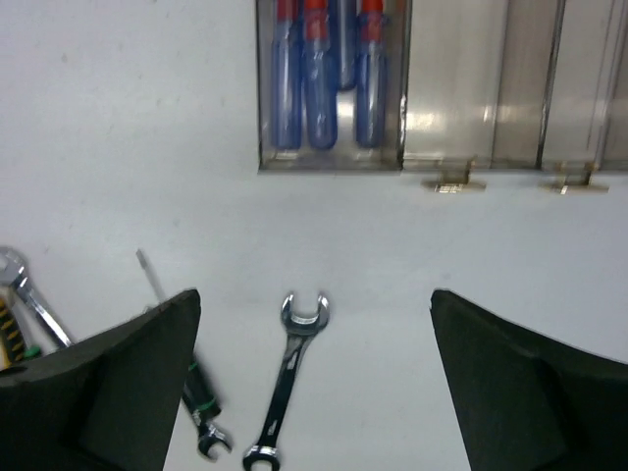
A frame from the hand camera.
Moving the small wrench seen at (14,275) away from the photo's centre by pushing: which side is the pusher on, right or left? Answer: Right.
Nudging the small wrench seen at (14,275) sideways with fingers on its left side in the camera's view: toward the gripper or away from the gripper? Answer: Toward the gripper.
